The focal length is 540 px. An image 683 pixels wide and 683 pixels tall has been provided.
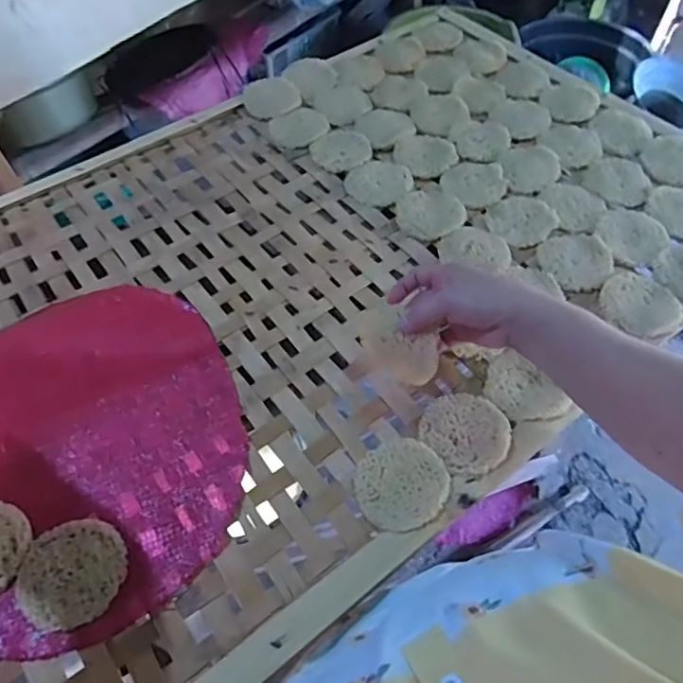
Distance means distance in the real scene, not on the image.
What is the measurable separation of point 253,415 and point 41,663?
24.2 centimetres

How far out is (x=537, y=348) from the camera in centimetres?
42.2

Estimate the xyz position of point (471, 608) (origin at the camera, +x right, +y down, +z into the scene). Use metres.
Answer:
(0.072, 0.147, 0.299)

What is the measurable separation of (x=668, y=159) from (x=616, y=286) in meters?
0.230

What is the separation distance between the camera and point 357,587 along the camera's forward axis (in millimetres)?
431

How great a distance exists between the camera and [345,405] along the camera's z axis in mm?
511

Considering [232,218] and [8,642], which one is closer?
[8,642]

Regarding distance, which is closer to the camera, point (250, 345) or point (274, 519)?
point (274, 519)

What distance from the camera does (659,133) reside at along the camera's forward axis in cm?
70.6

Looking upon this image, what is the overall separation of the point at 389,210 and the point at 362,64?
0.300m

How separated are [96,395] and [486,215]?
46.3cm

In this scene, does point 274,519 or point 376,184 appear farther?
point 376,184

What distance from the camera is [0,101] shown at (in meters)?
1.227

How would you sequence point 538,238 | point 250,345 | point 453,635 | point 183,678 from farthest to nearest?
point 538,238
point 250,345
point 183,678
point 453,635

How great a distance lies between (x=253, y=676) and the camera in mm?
392

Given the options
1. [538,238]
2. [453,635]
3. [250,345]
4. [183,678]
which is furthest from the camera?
[538,238]

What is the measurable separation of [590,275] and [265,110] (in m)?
0.484

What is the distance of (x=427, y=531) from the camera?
1.454 ft

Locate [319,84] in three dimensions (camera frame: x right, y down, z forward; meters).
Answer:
(-0.032, -0.370, 0.783)

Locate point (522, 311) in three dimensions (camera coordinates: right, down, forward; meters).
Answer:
(0.139, -0.023, 0.417)

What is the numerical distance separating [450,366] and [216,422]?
0.756 feet

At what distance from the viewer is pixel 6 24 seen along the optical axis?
1156 mm

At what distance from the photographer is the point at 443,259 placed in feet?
1.962
